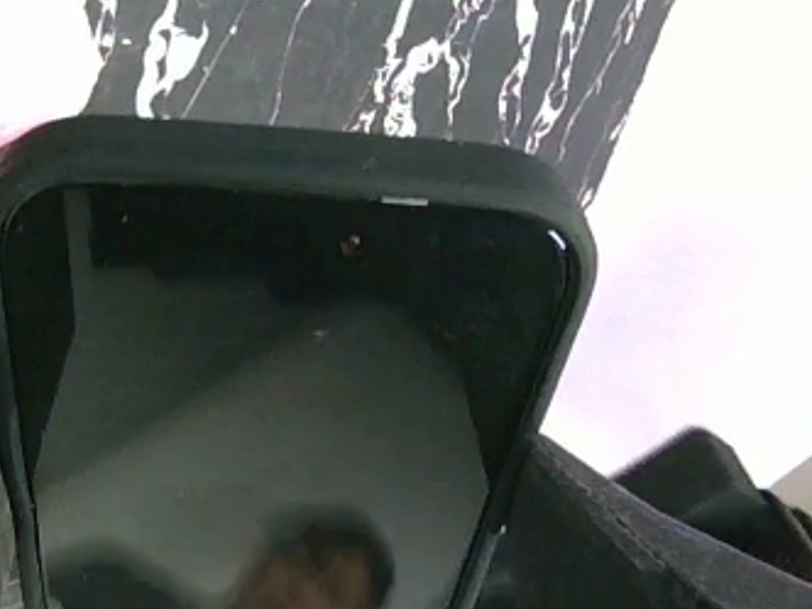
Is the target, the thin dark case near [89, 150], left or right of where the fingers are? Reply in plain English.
To bring the tool in line with the thin dark case, nudge it left.
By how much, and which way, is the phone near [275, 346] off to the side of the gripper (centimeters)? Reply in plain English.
Measured sideways from the fingers, the position of the phone near [275, 346] is 0.2 cm right.
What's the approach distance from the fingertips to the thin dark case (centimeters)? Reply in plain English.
Only counting the approach direction, the thin dark case is forward of the fingertip plane by 0.6 cm.
